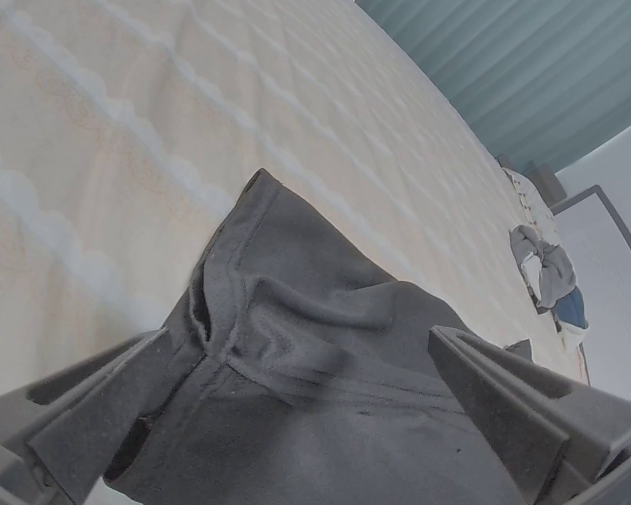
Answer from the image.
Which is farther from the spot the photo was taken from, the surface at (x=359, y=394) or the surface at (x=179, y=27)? The surface at (x=179, y=27)
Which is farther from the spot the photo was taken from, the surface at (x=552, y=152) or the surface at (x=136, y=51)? The surface at (x=552, y=152)
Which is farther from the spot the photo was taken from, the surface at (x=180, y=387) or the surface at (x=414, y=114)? The surface at (x=414, y=114)
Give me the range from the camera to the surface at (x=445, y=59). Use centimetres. 122.4 cm
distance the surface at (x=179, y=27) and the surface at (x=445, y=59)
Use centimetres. 158.1 cm
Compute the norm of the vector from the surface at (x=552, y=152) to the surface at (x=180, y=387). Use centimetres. 224.2 cm
